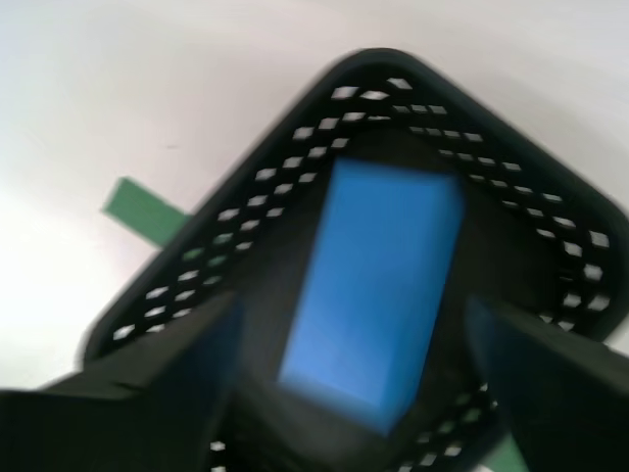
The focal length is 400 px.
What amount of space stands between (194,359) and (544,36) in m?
0.207

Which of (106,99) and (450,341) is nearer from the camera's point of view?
(450,341)

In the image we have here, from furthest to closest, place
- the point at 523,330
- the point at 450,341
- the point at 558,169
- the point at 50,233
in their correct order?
the point at 50,233 → the point at 450,341 → the point at 558,169 → the point at 523,330

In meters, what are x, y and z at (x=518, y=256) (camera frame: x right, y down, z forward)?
(0.090, 0.009, 0.172)

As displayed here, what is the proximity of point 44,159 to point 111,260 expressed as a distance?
84 mm

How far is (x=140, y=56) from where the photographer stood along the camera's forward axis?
24.6 centimetres

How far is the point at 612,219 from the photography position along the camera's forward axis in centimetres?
12.4

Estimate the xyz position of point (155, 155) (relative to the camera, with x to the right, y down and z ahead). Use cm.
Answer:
(-9.3, -4.7, 23.3)

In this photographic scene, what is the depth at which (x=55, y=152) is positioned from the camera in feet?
0.818

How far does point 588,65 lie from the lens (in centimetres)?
17.6

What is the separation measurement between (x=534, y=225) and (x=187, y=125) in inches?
7.43

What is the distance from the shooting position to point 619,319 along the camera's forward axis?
0.410ft

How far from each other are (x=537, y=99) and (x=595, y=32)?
39 mm

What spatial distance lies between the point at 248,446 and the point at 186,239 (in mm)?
109

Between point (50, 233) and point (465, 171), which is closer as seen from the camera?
point (465, 171)

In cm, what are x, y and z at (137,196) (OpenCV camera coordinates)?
(-10.4, -2.3, 23.2)

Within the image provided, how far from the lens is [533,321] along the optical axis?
84 millimetres

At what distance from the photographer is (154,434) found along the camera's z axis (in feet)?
0.205

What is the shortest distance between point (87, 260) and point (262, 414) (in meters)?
0.138

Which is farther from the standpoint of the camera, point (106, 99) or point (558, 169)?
point (106, 99)

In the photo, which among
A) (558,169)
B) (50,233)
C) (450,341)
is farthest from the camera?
(50,233)

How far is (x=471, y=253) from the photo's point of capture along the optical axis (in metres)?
0.176

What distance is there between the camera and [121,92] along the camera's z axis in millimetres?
245
